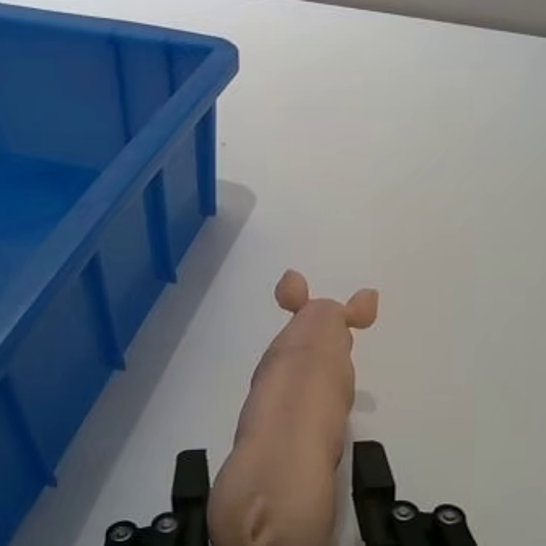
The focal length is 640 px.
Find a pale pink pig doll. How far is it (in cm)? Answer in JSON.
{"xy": [271, 504], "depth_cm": 14.9}
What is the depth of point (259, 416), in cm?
15.8
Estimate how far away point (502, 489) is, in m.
0.201
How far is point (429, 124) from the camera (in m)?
0.364
